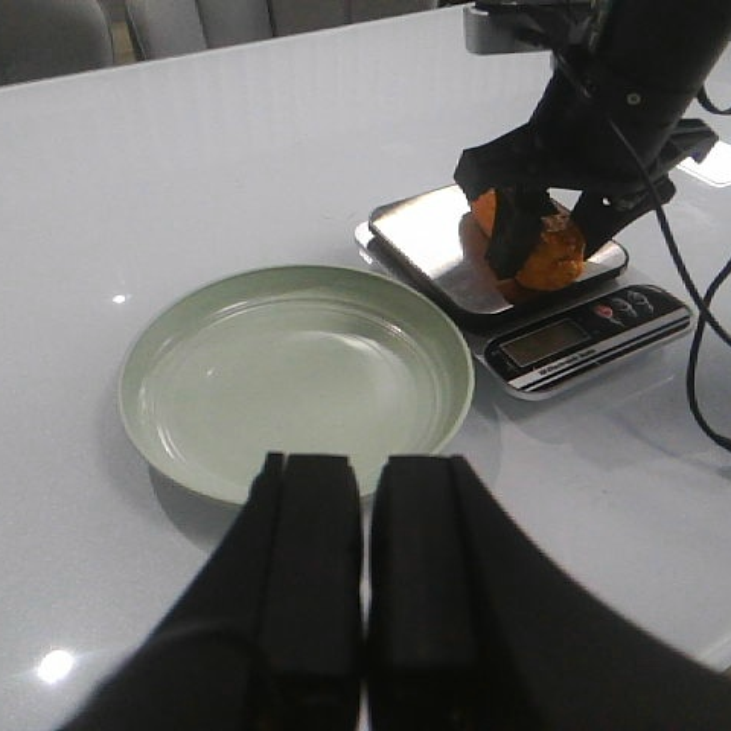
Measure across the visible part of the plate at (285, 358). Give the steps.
True size ≈ 19.4 cm
Edges: (118, 395), (471, 370)
Size in the image = sqrt((471 - 118)^2 + (395 - 370)^2) = 354 px
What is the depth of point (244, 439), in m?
0.41
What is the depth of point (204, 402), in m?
0.43
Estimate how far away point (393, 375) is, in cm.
44.7
